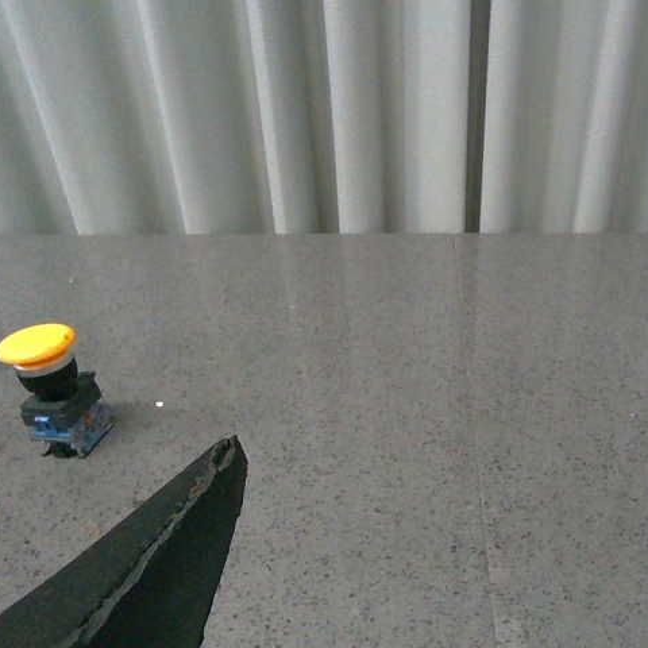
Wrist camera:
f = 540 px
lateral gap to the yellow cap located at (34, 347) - Left: 21 centimetres
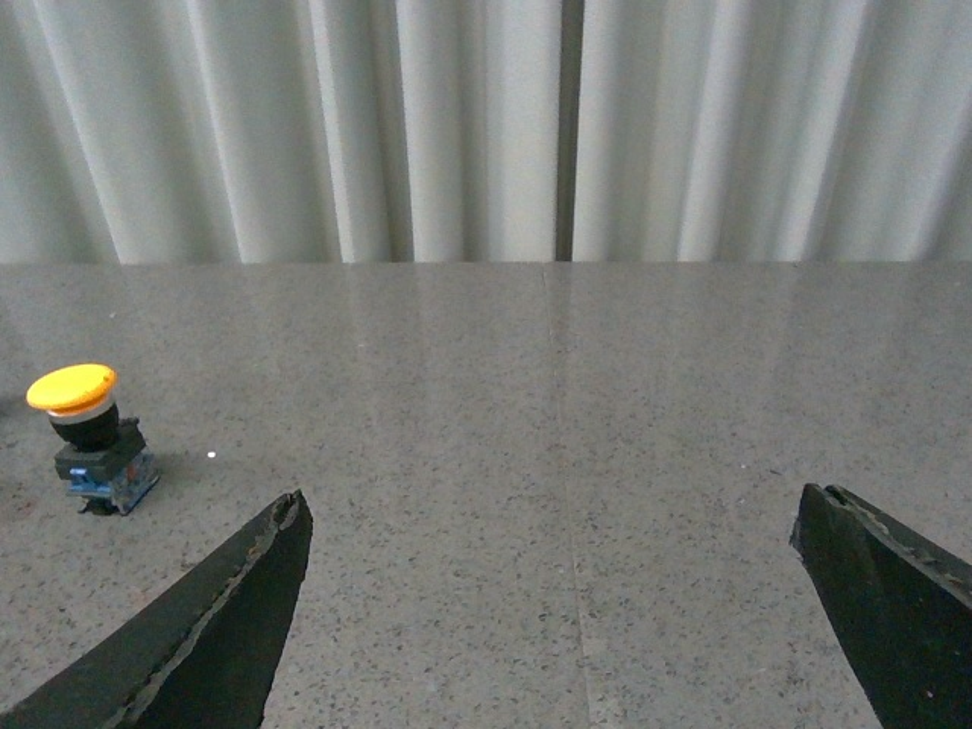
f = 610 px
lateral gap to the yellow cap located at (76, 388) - Left: 21 centimetres
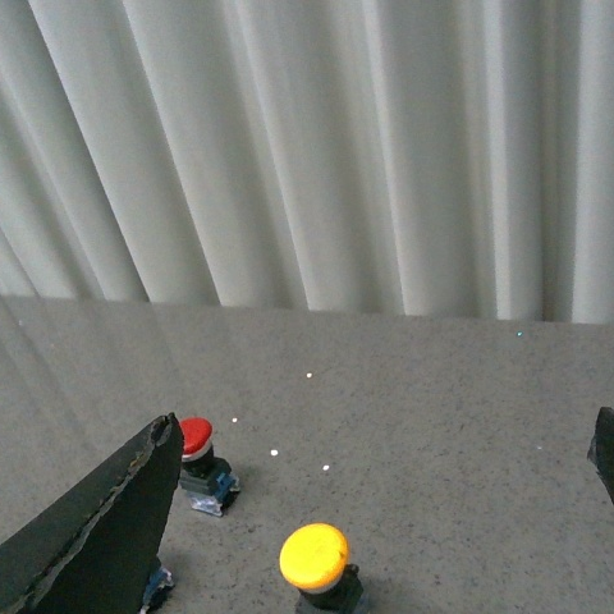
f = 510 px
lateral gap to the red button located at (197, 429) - Left: 11 centimetres
